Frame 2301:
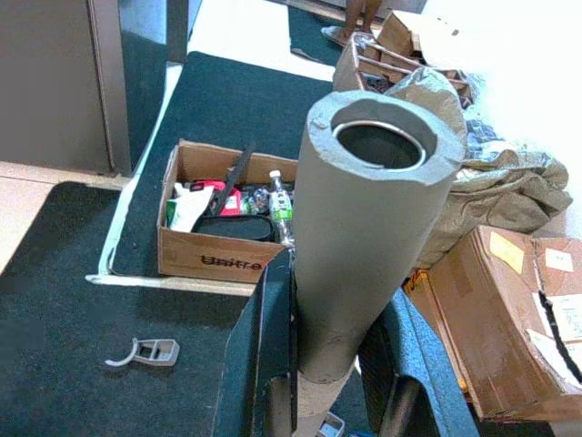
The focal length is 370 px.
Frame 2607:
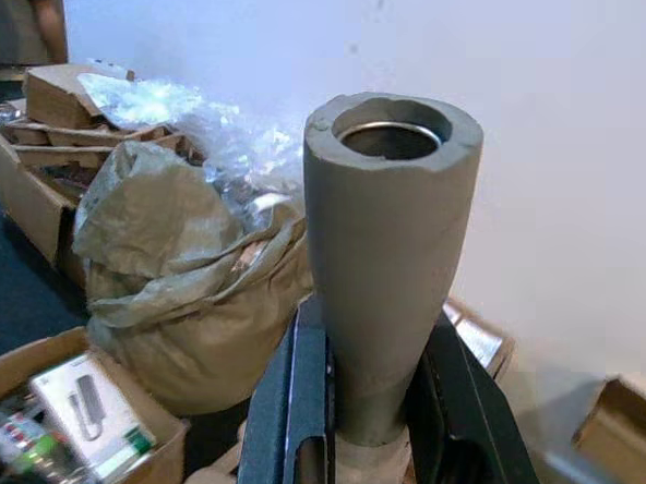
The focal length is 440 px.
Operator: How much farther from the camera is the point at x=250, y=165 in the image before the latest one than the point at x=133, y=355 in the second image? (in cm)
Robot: 24.0 centimetres
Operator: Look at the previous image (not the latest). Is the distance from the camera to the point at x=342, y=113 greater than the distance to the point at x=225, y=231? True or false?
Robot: False
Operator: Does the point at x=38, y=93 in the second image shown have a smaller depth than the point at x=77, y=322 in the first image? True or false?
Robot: False
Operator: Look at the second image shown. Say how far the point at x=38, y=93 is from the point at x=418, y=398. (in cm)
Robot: Around 121.2 centimetres
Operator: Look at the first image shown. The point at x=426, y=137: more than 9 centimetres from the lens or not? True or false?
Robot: False
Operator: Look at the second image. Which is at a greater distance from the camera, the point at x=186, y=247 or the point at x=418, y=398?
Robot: The point at x=186, y=247
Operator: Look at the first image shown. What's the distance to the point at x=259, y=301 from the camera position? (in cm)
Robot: Around 8.0 centimetres
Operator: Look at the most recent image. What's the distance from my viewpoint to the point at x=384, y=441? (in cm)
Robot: Around 8.9 centimetres
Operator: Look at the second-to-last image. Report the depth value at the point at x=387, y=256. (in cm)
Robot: Around 6.3 centimetres
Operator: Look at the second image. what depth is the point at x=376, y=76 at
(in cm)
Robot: Around 92.4 centimetres
